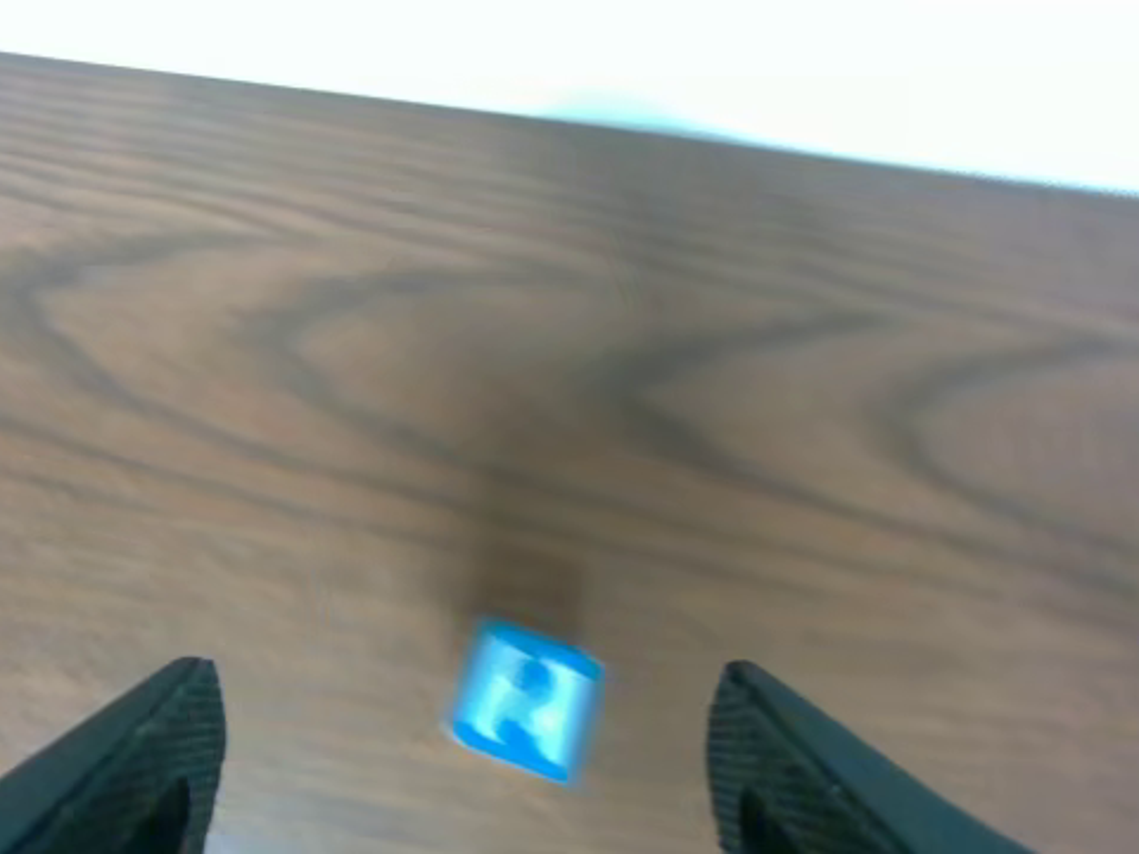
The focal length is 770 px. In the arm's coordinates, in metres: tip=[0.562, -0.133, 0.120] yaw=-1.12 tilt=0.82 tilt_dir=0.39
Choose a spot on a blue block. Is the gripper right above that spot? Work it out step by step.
Blue block: at (530, 691)
Going straight down, the gripper lands at: (426, 713)
Gap right in the image ≈ 0.025 m
Gap up in the image ≈ 0.005 m
Image right, in the arm's axes = (cos(yaw), sin(yaw)) = (cos(-1.12), sin(-1.12)) = (0.436, -0.900)
Image up, in the arm's axes = (-sin(yaw), cos(yaw)) = (0.900, 0.436)
Move = gap right × image right + gap up × image up = 0.025 × (0.436, -0.900) + 0.005 × (0.900, 0.436) = (0.015, -0.020) m
New position = tip + move = (0.562, -0.133) + (0.015, -0.020) = (0.577, -0.153) m
Distance to move = √(0.015² + (-0.020)²) = 0.025 m
Lined up (within 0.02 m)? 0.025 ≥ 0.02, so no
